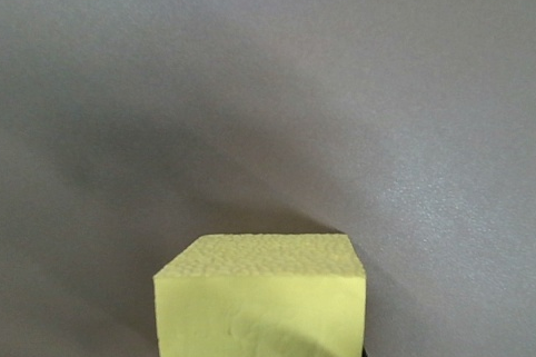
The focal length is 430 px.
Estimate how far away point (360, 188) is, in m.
0.171
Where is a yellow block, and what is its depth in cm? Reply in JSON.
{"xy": [261, 310], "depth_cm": 11.8}
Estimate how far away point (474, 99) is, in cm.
16.6
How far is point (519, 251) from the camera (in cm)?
17.2
